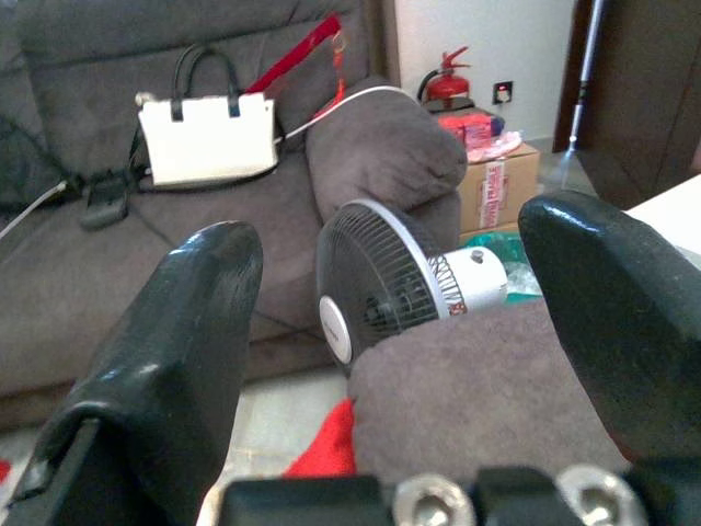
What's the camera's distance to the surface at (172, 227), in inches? It's about 34.8 in away.
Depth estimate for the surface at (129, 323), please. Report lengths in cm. It's about 6.2 cm away.
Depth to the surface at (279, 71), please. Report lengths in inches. The camera is 41.1 in from the surface at (279, 71).
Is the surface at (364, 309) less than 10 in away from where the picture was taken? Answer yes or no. no
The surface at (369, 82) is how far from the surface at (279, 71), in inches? They're about 9.2 in apart.
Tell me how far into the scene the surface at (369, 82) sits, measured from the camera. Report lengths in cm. Close to 113.1 cm.
